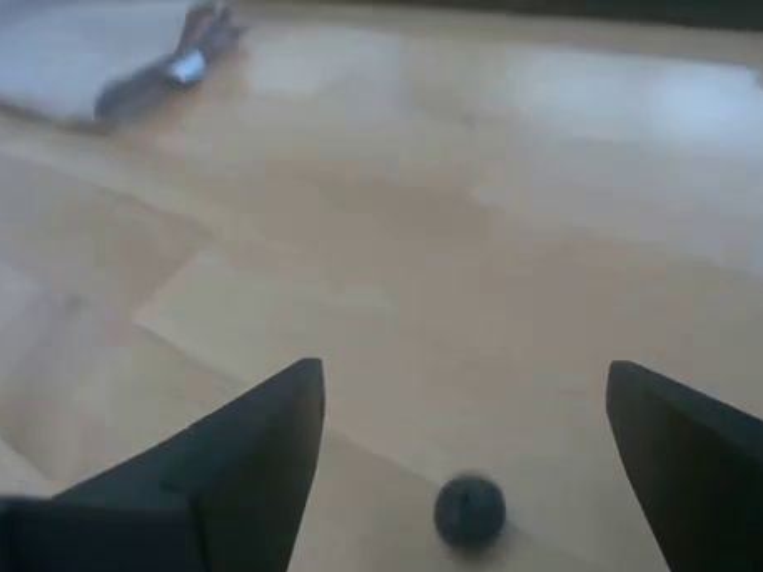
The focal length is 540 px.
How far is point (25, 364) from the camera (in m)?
0.187
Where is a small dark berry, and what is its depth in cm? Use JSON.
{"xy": [471, 507], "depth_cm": 12.5}
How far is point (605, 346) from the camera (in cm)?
15.1
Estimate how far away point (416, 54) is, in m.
0.304
